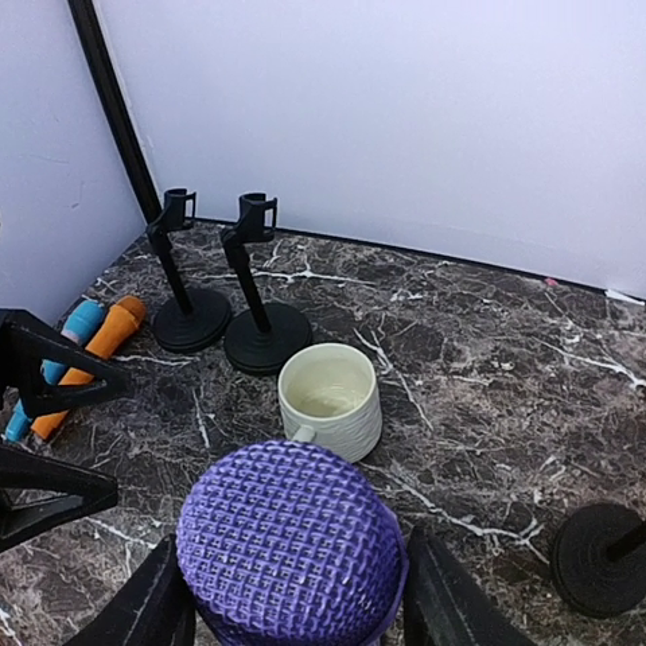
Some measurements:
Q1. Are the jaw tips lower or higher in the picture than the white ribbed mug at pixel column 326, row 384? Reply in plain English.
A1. In the picture, the jaw tips appear lower than the white ribbed mug at pixel column 326, row 384.

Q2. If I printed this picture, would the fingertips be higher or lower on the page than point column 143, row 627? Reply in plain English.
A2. In the picture, the fingertips appear higher than point column 143, row 627.

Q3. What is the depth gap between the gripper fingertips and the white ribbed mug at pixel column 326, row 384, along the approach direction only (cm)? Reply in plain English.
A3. Looking down the gripper's axis, the fingertips are behind the white ribbed mug at pixel column 326, row 384 by 33.2 cm.

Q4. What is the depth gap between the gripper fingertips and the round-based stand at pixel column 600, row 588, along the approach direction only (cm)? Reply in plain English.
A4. Looking down the gripper's axis, the fingertips are behind the round-based stand at pixel column 600, row 588 by 10.6 cm.

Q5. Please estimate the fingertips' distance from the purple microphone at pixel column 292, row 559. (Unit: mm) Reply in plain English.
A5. The straight-line distance between the gripper tips and the purple microphone at pixel column 292, row 559 is 23 mm.

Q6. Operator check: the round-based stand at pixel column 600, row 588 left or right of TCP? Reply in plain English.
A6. To reach the round-based stand at pixel column 600, row 588, the hand has to go right.

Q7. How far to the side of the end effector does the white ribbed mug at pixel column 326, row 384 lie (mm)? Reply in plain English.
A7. With respect to the gripper tips, the lateral displacement of the white ribbed mug at pixel column 326, row 384 is 28 mm to the right.

